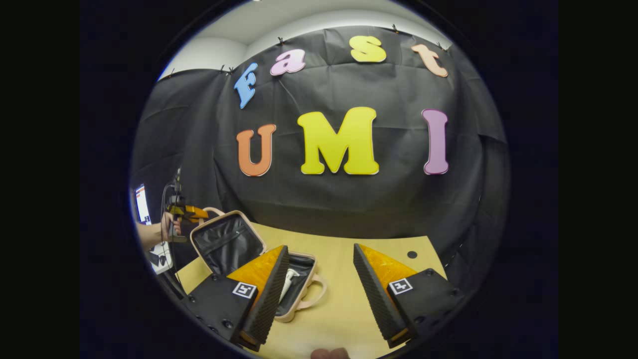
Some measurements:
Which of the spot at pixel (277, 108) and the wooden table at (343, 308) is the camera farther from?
the spot at pixel (277, 108)
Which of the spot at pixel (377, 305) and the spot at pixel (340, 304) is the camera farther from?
the spot at pixel (340, 304)
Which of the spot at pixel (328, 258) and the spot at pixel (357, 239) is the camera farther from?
the spot at pixel (357, 239)
